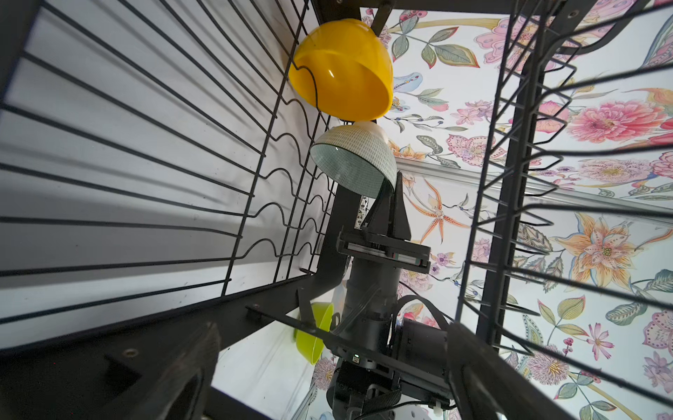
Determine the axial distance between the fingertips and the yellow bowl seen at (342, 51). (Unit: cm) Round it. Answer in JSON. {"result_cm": 18}
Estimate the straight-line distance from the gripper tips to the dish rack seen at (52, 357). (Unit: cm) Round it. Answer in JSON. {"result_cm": 12}
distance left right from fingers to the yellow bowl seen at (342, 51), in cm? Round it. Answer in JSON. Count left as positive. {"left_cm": -1}
